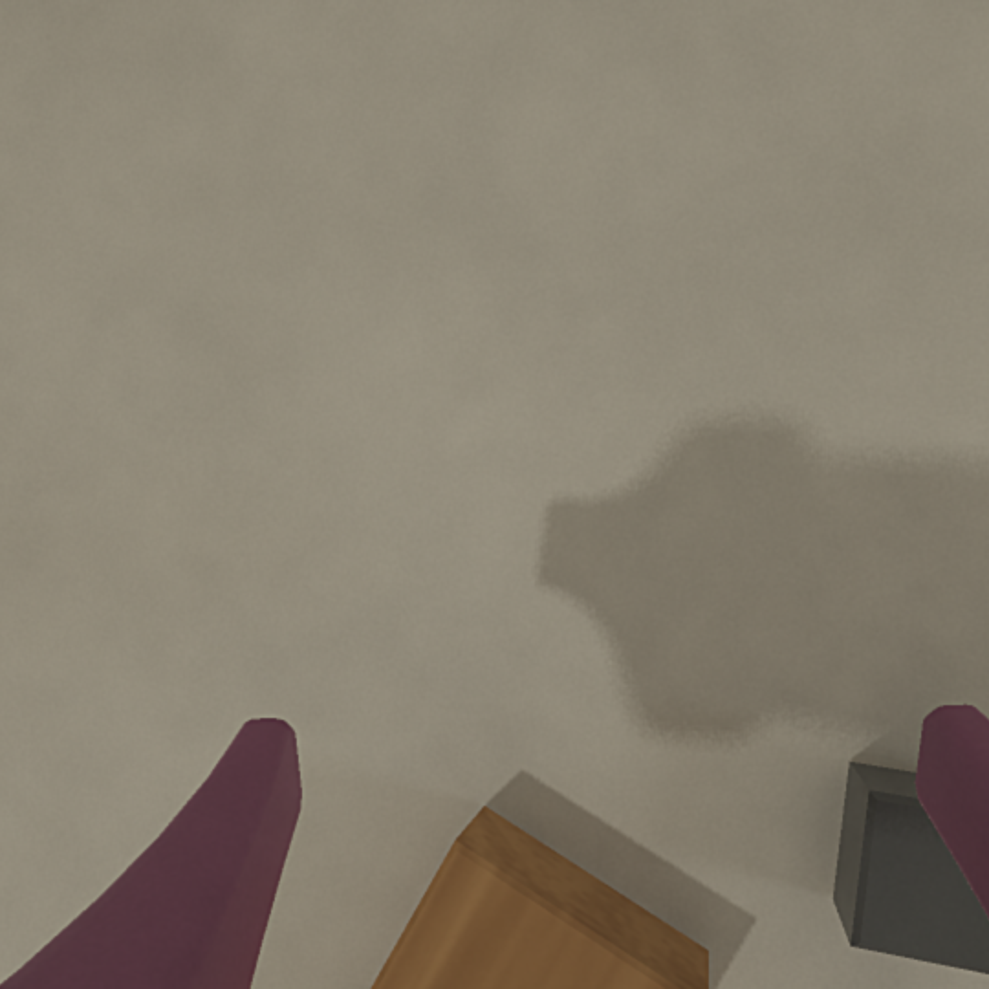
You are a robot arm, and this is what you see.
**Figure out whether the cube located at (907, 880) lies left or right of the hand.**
Right.

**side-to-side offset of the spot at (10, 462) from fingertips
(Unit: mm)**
117 millimeters left.

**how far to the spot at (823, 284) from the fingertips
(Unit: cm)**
10.6 centimeters.

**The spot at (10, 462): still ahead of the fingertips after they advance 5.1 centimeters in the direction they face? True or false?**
True.

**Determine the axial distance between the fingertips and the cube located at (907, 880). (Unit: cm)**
2.5 centimeters.

